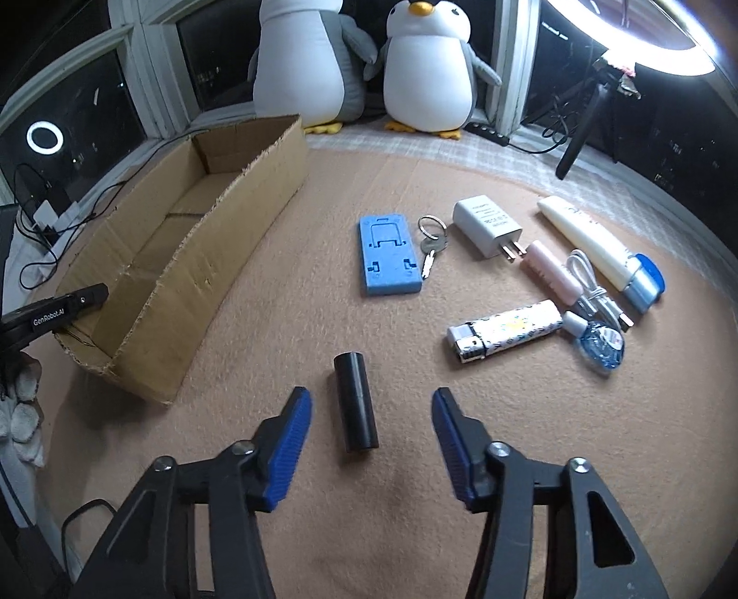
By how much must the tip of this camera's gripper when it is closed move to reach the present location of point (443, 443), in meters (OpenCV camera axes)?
(0.026, 0.009, -0.034)

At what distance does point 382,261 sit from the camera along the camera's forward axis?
0.633 feet

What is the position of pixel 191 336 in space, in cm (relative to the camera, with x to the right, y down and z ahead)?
(-11.5, 1.0, 15.7)

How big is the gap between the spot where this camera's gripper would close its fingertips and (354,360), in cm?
2.5

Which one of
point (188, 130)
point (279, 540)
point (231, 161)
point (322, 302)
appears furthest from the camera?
point (188, 130)

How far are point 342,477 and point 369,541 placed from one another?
1.52 inches

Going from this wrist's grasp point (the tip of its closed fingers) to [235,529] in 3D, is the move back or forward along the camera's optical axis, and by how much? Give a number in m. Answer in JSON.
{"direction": "back", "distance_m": 0.085}

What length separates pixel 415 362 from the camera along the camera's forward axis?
0.534 feet

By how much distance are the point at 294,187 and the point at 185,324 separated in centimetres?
15.7

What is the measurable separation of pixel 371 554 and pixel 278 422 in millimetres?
91

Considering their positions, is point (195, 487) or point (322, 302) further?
point (322, 302)

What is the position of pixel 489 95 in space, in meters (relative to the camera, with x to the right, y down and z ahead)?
(0.184, -0.348, 0.310)

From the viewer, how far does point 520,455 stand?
0.07m

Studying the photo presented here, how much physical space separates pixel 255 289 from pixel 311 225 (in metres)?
0.07

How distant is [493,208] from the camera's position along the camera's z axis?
200 mm

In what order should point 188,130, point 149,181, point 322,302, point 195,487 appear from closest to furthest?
point 195,487 < point 322,302 < point 149,181 < point 188,130

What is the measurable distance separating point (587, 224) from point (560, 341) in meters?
0.12

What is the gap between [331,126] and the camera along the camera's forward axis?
336 mm

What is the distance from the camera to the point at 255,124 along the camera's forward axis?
0.23 meters

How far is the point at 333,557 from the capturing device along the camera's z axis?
107 mm

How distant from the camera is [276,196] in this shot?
210 mm

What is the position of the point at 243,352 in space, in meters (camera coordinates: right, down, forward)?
(-0.082, 0.021, 0.169)

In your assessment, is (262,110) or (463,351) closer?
(463,351)

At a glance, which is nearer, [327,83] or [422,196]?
[422,196]

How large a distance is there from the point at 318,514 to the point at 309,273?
0.514 ft

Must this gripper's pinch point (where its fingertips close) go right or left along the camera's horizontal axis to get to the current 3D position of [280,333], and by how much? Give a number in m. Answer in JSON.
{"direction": "left", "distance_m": 0.059}

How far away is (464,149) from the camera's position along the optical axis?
30.5 centimetres
